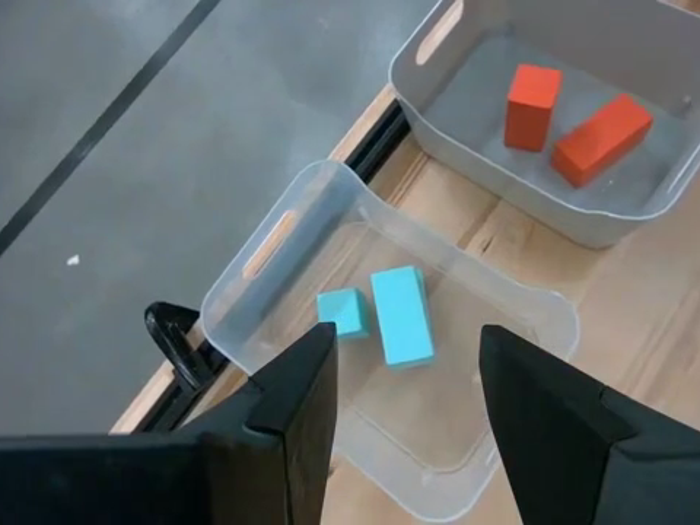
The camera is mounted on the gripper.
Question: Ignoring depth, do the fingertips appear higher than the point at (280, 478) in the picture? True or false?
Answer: True.

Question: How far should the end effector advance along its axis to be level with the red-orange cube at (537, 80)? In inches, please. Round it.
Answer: About 9 inches.

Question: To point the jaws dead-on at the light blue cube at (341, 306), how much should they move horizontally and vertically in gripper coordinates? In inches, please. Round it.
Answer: Left by 1 inch and down by 3 inches.

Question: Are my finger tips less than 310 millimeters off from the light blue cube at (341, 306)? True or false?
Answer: True.

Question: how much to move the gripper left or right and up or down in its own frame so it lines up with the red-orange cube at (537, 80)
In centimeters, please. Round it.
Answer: It's 9 centimeters right and 6 centimeters up in the gripper's frame.

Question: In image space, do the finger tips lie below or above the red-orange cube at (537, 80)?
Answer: In the photo, the finger tips are below the red-orange cube at (537, 80).

